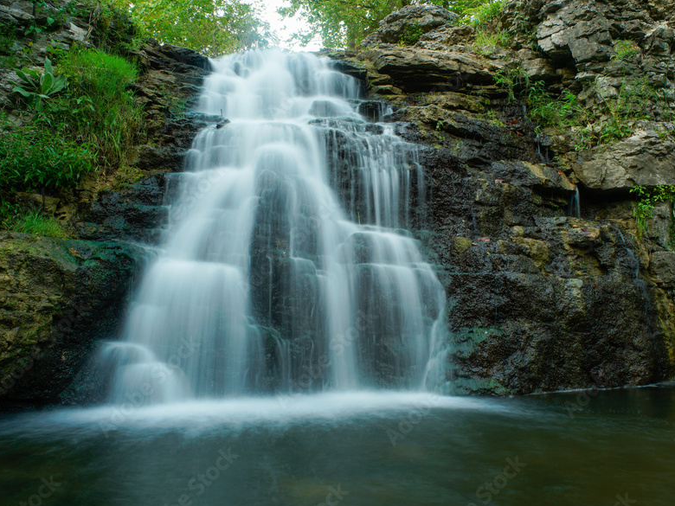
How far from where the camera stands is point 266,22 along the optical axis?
1990 cm

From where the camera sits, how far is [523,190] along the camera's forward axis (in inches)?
299

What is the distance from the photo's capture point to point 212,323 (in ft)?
18.0

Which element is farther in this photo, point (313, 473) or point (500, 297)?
point (500, 297)

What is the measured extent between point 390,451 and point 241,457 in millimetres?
1123

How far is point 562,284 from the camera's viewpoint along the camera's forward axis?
611 cm

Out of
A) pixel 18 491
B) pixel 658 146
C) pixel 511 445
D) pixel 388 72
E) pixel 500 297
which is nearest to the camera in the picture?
pixel 18 491

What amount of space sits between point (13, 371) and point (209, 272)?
6.77 ft

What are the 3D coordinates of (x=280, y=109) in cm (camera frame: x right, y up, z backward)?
(-113, 290, -970)

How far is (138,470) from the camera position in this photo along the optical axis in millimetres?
3421

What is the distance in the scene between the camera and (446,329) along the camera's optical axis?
5973 millimetres

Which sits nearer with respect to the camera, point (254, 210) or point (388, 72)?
point (254, 210)

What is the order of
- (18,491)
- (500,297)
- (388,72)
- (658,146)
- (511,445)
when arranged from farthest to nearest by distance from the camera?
(388,72)
(658,146)
(500,297)
(511,445)
(18,491)

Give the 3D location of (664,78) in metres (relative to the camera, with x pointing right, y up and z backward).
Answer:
(5.88, 3.15, -8.18)

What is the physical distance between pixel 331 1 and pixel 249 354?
50.8 ft

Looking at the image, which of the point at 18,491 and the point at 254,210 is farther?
the point at 254,210

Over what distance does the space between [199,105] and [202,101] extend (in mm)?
128

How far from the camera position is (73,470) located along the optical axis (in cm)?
341

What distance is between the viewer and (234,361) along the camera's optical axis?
537cm

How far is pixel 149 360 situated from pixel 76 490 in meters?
2.18

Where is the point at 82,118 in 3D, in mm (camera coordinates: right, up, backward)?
(-3688, 1956, -7184)

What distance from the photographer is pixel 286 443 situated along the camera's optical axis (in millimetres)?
3898

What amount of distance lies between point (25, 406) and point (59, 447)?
139cm
